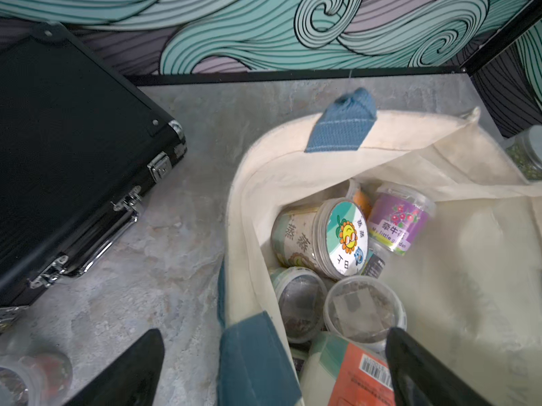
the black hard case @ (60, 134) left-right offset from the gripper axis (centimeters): 22.4 to the left
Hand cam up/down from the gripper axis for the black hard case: up
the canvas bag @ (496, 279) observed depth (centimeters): 21.7
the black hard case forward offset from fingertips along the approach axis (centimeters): 18.2
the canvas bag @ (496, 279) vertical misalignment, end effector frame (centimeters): 6.8 down
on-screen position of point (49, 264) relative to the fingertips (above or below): above
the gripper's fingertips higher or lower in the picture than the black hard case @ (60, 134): lower
